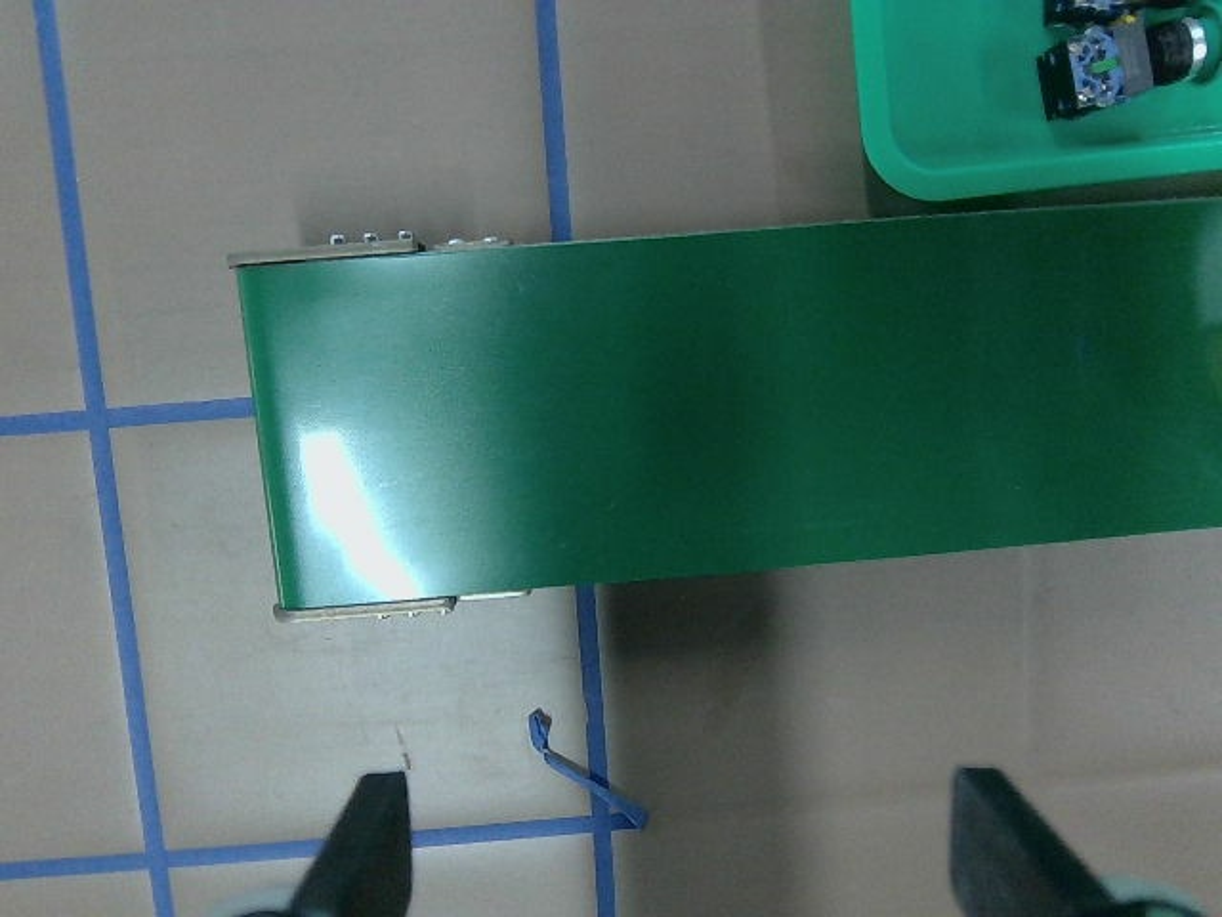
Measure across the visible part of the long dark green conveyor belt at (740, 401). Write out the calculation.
Actual span: about 14.6 cm
Edge pixels: (729, 234), (753, 569)
Span in the image = sqrt((753 - 729)^2 + (569 - 234)^2) = 336 px
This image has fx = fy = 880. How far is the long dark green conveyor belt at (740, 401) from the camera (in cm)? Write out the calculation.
Distance = focal length * actual span / span in the image = 880 * 14.6 / 336 = 38.2 cm
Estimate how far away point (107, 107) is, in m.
0.428
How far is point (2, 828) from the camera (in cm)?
46.8
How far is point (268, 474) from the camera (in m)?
0.382
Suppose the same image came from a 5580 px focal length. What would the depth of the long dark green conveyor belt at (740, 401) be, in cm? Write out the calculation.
Distance = focal length * actual span / span in the image = 5580 * 14.6 / 336 = 242.5 cm
